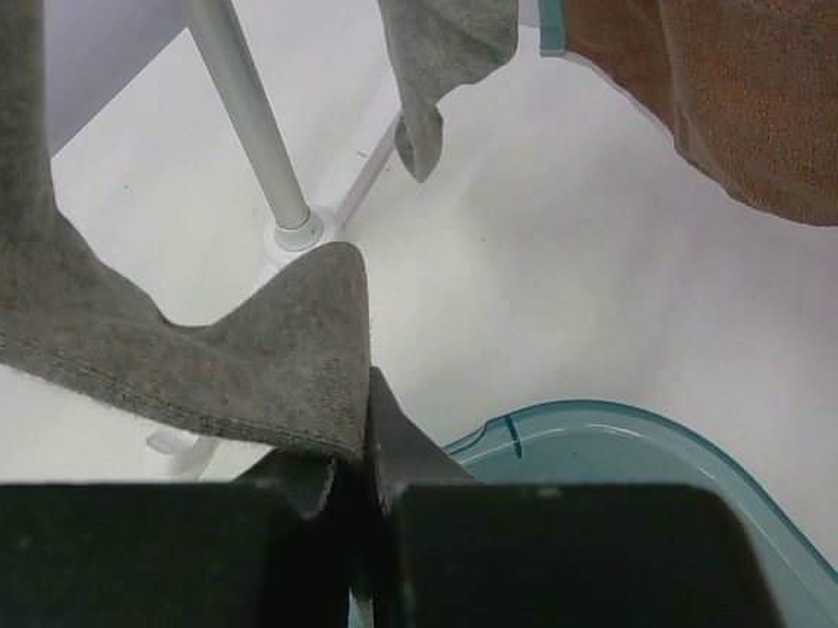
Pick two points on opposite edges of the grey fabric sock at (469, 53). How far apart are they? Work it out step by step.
Actual size ≈ 4.8 cm
Opposite edges: (393, 65), (517, 47)
Size in pixels = sqrt((517 - 393)^2 + (65 - 47)^2) = 125 px
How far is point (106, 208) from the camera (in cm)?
51.2
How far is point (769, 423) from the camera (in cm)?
32.0
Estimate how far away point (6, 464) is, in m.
0.397
